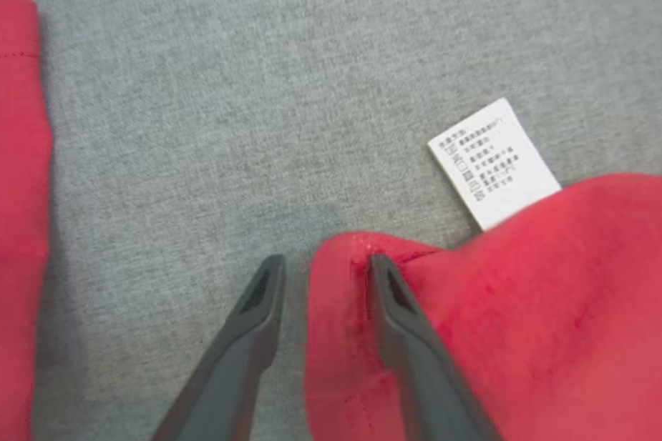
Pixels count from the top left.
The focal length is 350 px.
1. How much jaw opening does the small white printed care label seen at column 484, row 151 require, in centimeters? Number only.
2.7
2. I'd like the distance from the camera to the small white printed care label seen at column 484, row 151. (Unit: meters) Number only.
0.105
